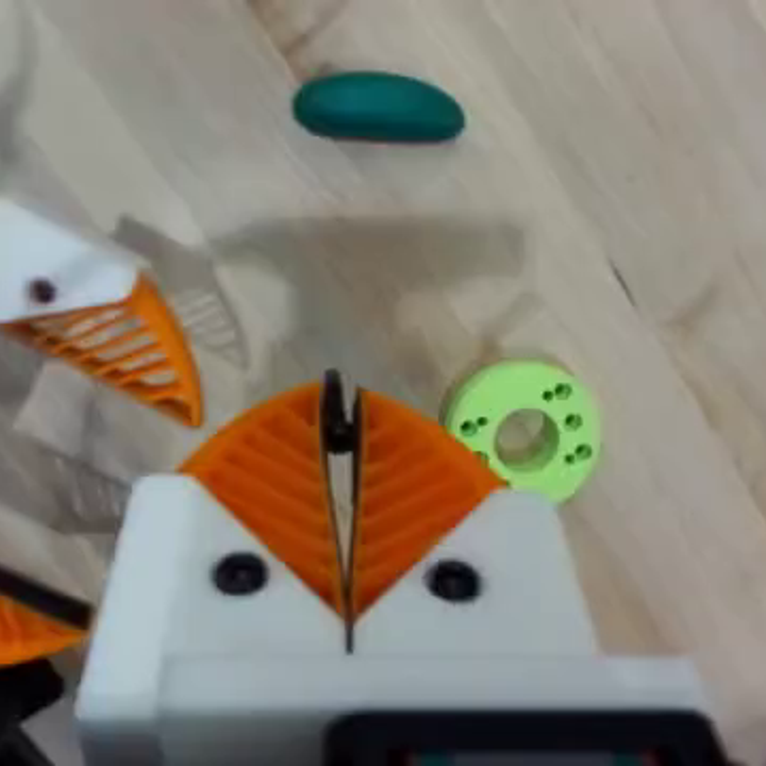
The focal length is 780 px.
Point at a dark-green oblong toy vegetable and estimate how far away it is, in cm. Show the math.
Position in the image: (354, 105)
Edge pixels: (294, 107), (460, 107)
Apparent size = 460 - 294 = 166 px
Physical size ≈ 8.7 cm
Depth = focal length · physical size / apparent size = 780 · 8.7 / 166 = 40.9 cm
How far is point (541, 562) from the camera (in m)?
0.139
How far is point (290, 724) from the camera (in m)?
0.107
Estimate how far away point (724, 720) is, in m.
0.506
